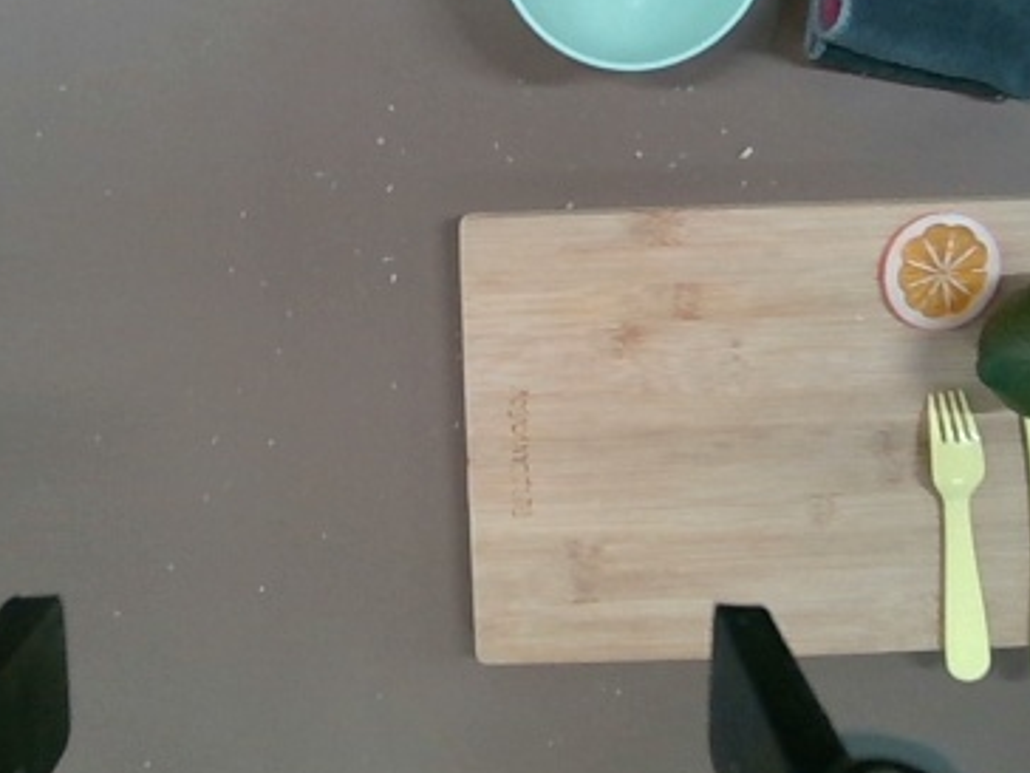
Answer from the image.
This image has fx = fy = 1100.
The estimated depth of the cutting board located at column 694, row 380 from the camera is 54.2 centimetres.
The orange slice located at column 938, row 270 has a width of 5.7 centimetres.
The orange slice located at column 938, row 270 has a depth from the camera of 52.6 centimetres.
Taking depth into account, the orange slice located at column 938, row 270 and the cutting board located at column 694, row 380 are 12.8 centimetres apart.
